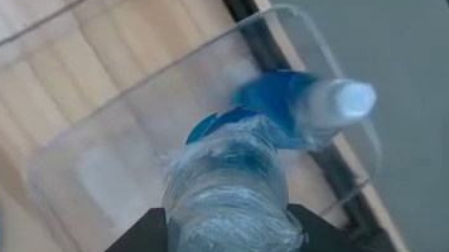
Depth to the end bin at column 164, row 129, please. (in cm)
38.7 centimeters

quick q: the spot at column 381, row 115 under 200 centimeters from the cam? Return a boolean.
True

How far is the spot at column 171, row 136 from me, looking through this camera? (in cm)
38.8 centimeters

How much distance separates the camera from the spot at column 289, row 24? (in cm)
34.2 centimeters

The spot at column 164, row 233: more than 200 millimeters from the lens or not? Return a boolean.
False

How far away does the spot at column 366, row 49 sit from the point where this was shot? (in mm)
1387 millimeters

